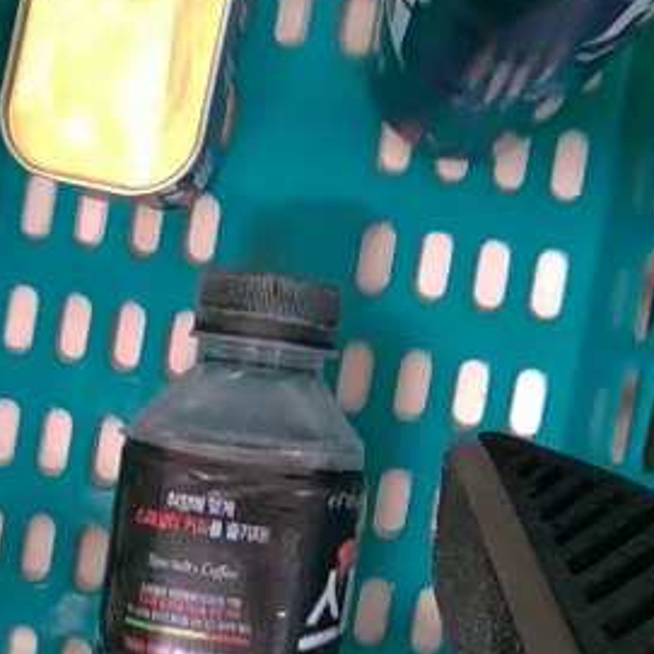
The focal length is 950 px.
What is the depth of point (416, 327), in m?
0.297
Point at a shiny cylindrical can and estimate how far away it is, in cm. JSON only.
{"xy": [493, 39], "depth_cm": 18.7}
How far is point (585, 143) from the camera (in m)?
0.291
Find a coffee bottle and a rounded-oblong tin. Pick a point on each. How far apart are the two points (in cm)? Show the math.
Coffee bottle: at (223, 643), depth ≈ 23.2 cm
Rounded-oblong tin: at (112, 63), depth ≈ 25.0 cm
Gap in the image plane ≈ 15.2 cm
Depth gap = 25.0 − 23.2 = 1.8 cm
Total distance = √(gap in the image plane² + depth gap²) = √(15.2² + 1.8²) = 15.3 cm
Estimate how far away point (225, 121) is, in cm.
29.2
